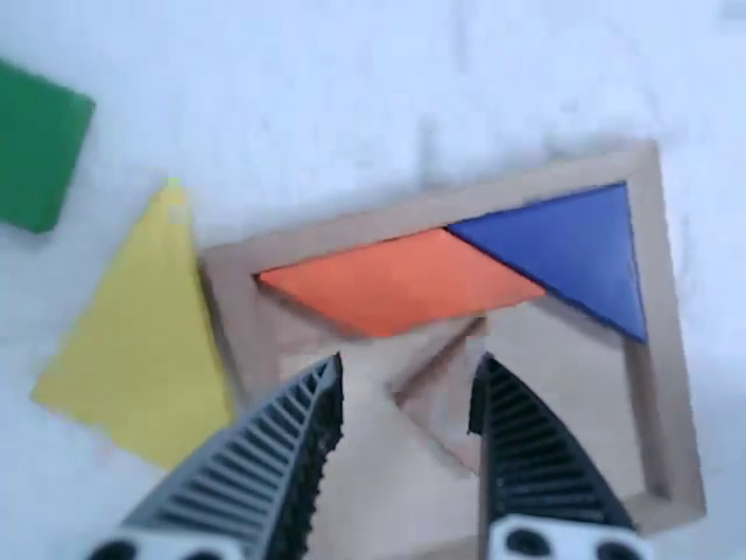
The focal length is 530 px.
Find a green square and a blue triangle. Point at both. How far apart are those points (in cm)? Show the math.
Green square: at (35, 145), depth ≈ 12.4 cm
Blue triangle: at (574, 250), depth ≈ 13.4 cm
Offset in the image plane ≈ 13.1 cm
Depth offset = 13.4 - 12.4 = 1.0 cm
Distance = √(offset in the image plane² + depth offset²) = √(13.1² + 1.0²) = 13.1 cm
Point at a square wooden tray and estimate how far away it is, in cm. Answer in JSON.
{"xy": [234, 321], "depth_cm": 13.6}
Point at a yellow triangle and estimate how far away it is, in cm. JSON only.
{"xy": [146, 338], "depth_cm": 13.4}
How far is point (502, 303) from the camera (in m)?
0.137
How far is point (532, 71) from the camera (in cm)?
12.9
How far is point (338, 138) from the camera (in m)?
0.131
